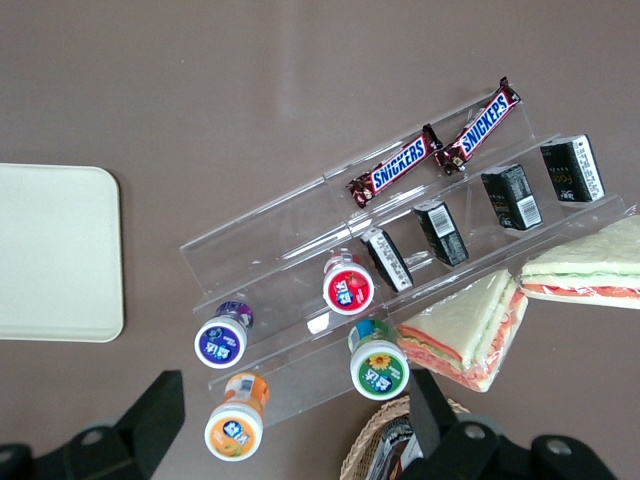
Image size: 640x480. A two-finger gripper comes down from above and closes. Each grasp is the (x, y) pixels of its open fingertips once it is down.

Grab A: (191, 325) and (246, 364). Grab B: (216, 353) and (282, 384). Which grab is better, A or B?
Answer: A

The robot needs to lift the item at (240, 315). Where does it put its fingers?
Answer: [[198, 317], [253, 352]]

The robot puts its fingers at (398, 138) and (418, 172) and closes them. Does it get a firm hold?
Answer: Yes

